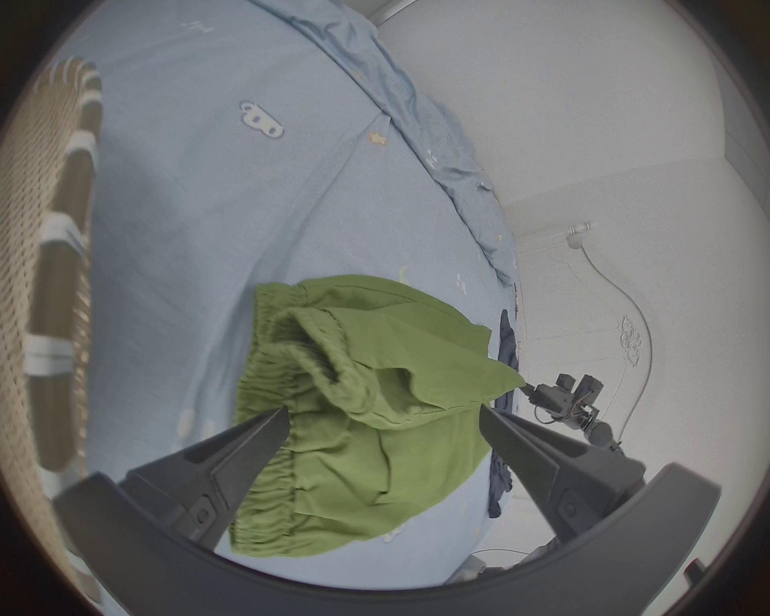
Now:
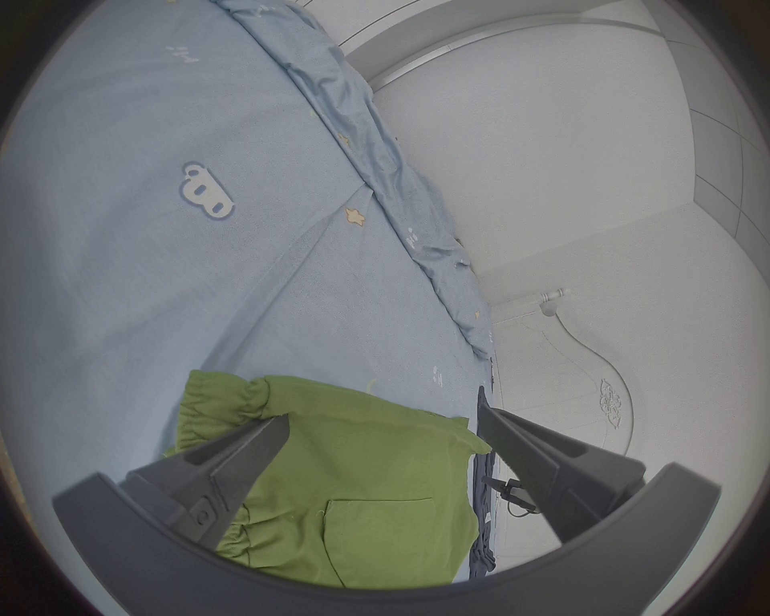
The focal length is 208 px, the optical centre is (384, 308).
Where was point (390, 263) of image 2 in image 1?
[412, 179]
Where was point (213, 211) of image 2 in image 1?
[269, 132]
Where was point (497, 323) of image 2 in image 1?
[522, 254]
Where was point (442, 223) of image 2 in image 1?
[461, 147]
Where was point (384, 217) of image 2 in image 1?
[403, 140]
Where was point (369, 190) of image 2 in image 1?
[387, 117]
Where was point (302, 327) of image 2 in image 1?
[347, 215]
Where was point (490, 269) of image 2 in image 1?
[516, 200]
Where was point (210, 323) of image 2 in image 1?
[282, 204]
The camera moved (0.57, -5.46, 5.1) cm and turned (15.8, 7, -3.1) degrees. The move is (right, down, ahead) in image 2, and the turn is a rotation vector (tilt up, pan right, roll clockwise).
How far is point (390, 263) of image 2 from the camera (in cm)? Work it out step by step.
Same point in image 1: (412, 179)
Lens distortion: too large to triangulate
Depth: about 33.4 cm
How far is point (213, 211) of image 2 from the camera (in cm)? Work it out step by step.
Same point in image 1: (269, 132)
Lens distortion: too large to triangulate
Depth: about 11.1 cm
